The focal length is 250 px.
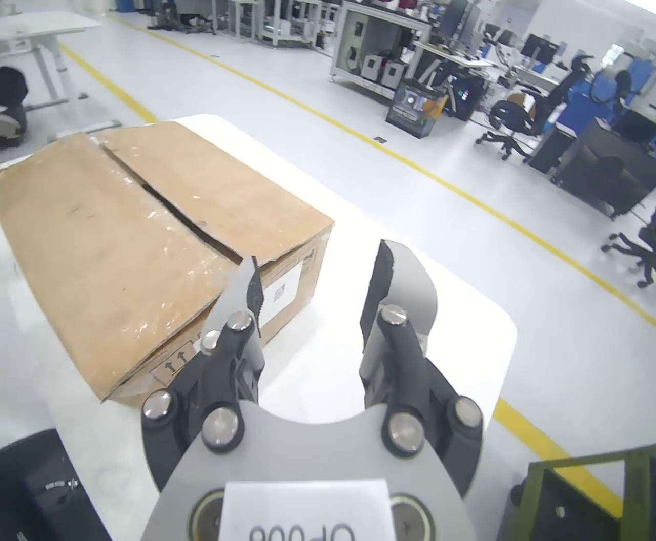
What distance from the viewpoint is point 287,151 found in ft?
6.188

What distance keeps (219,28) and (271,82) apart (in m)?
3.021

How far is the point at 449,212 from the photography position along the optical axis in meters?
1.789

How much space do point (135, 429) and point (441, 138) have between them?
331.1 centimetres

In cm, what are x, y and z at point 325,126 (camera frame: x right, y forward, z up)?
(4.0, 231.6, 129.3)

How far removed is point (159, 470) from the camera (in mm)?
57

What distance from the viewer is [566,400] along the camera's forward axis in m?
1.026

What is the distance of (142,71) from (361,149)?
2526 mm

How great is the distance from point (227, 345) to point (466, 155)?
3.140 m

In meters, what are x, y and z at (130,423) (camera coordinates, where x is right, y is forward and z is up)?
(-0.211, 0.259, -0.180)

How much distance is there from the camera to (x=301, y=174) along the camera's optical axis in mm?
624

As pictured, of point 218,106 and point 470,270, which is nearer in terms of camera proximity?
point 470,270

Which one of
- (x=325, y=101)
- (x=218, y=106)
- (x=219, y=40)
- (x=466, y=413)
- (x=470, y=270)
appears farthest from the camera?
(x=219, y=40)

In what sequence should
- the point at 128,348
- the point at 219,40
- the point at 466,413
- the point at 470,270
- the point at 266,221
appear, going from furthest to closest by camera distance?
the point at 219,40 → the point at 470,270 → the point at 266,221 → the point at 128,348 → the point at 466,413

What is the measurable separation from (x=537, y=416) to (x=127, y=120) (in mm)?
3067

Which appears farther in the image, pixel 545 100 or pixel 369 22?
pixel 369 22

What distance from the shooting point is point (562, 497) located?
2.163ft

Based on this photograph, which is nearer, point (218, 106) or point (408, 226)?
point (408, 226)

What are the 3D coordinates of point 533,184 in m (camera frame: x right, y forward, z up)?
(2.263, 2.462, 0.818)

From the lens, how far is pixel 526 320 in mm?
1282

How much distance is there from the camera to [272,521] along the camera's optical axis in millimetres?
43

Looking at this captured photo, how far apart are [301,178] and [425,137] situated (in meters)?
2.598

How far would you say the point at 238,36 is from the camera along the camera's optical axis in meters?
4.106
